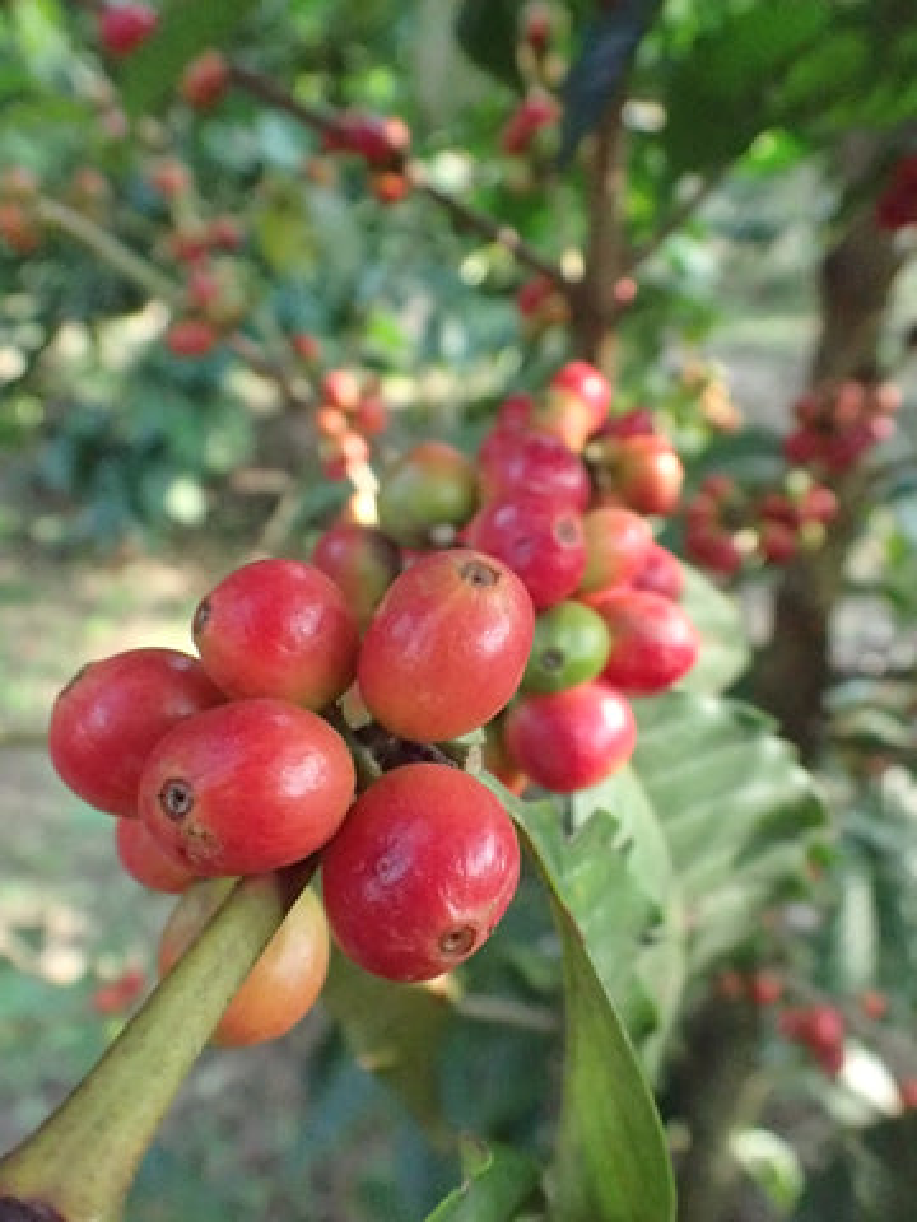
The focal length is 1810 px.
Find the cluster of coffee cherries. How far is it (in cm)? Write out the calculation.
Pixel: (314, 759)
Edge pixels: (59, 775), (513, 693)
Apparent size = √((513 - 59)² + (775 - 693)²) = 461 px
Real size ≈ 3.4 cm
Distance from the camera = focal length · real size / apparent size = 1810 · 3.4 / 461 = 13.3 cm
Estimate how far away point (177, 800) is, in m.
0.126
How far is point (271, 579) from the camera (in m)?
0.139
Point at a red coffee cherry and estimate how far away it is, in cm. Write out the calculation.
Pixel: (419, 871)
Edge pixels: (373, 971), (464, 772)
Apparent size = √((464 - 373)² + (971 - 772)²) = 219 px
Real size ≈ 1.5 cm
Distance from the camera = focal length · real size / apparent size = 1810 · 1.5 / 219 = 12.4 cm
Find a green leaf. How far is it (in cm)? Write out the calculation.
Pixel: (724, 810)
Edge pixels: (699, 696), (752, 933)
Apparent size = √((752 - 699)² + (933 - 696)²) = 243 px
Real size ≈ 2.9 cm
Distance from the camera = focal length · real size / apparent size = 1810 · 2.9 / 243 = 21.6 cm
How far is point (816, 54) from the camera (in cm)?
22.3
